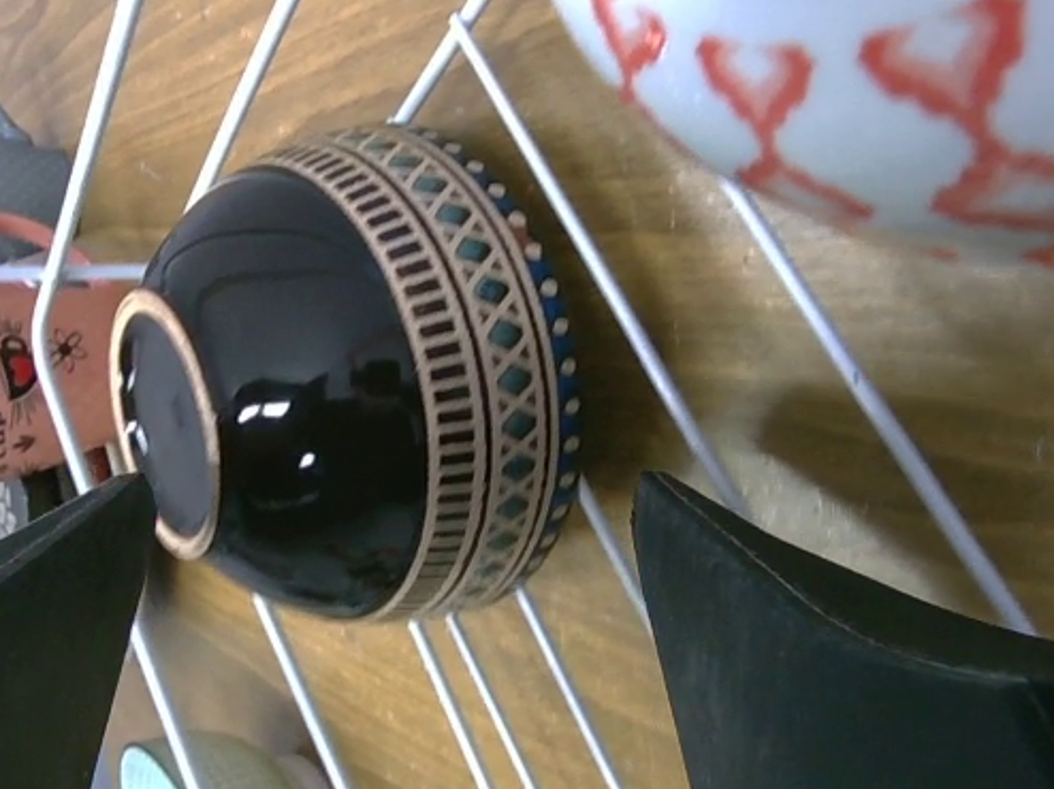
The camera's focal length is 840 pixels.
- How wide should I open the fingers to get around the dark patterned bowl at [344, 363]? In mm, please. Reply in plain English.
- The physical width of the dark patterned bowl at [344, 363] comes out to 94 millimetres.
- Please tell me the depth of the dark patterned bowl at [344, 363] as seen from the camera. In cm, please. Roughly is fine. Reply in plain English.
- The range from the camera to the dark patterned bowl at [344, 363] is 14 centimetres.
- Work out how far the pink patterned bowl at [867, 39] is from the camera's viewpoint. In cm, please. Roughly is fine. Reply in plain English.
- Seen from the camera, the pink patterned bowl at [867, 39] lies at a depth of 6 centimetres.
